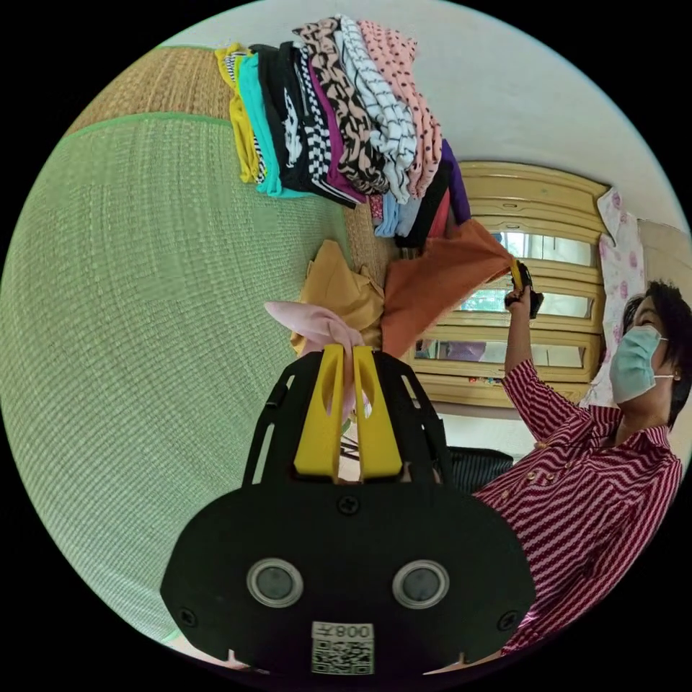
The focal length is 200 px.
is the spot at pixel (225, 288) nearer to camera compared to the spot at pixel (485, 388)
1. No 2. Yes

2.

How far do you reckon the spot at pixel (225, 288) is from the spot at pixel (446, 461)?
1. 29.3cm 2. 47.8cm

1.

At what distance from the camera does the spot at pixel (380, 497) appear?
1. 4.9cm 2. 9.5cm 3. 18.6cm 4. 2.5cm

1.

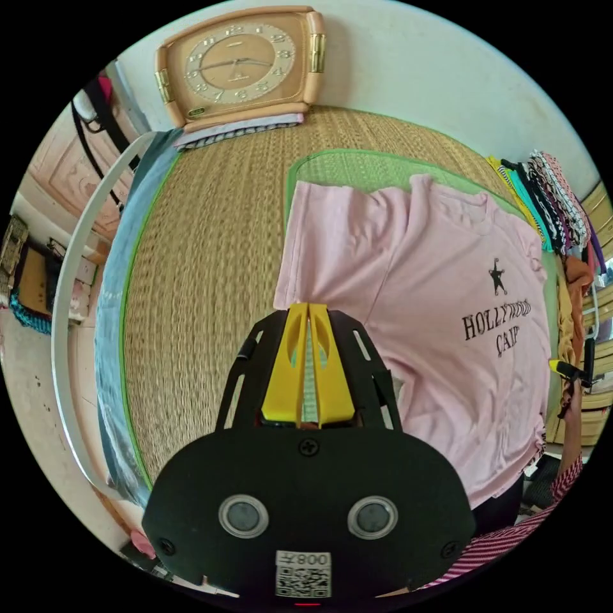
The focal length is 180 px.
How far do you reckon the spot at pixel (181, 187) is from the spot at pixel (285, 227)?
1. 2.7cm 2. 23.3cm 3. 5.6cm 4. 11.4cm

2.

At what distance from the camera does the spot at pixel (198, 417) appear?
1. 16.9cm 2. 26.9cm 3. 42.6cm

1.

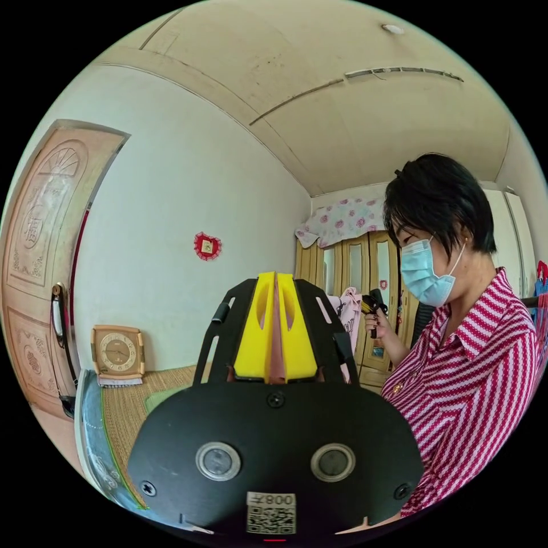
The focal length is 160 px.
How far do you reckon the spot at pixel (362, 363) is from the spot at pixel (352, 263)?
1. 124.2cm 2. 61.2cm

1.

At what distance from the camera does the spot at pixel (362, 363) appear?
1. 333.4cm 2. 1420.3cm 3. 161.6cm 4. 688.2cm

3.

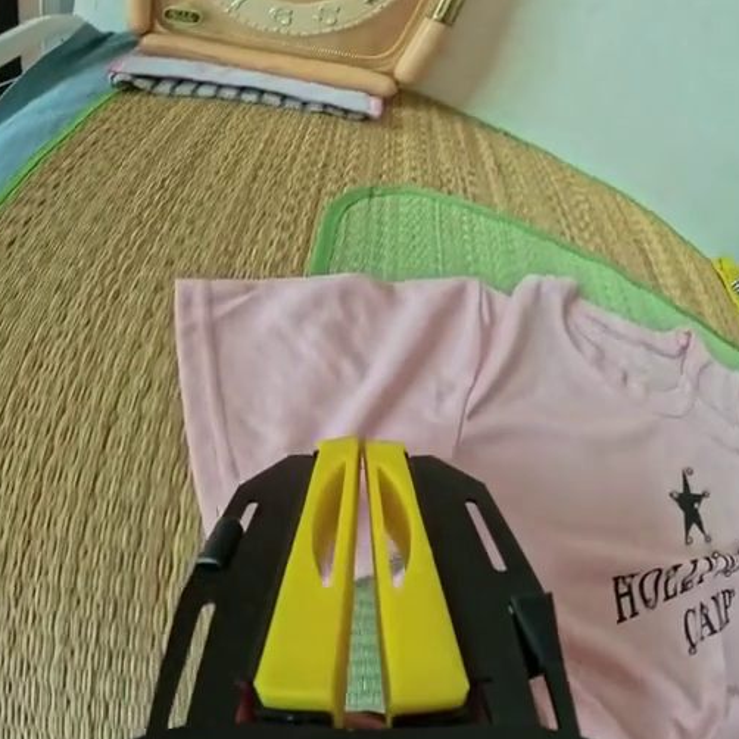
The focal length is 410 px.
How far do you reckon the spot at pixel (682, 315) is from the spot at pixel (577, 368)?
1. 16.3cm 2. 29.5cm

2.

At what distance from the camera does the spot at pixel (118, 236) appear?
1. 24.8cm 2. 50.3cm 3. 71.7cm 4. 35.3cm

1.

